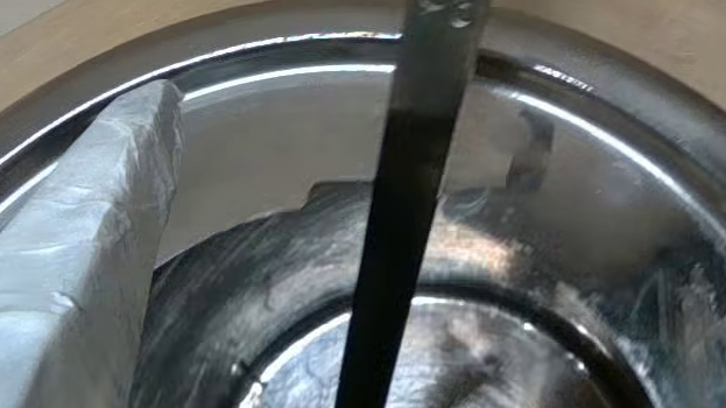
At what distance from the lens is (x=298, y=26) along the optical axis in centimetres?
18.2

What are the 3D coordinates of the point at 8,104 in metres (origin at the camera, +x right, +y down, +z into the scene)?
(-0.083, -0.024, 0.183)

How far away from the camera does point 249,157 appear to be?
0.172m

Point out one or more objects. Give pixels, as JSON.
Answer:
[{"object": "ring", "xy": [16, 69]}, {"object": "slanted utensil handle", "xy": [436, 57]}]

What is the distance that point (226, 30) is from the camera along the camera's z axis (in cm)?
18.5

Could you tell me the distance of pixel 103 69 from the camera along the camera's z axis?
7.25 inches

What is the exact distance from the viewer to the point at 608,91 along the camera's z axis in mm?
161

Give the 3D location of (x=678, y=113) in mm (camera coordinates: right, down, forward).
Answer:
(68, -19, 156)

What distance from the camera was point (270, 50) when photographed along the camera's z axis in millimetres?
181

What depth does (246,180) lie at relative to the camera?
0.169 meters

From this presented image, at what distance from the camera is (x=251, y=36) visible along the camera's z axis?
18.3 cm
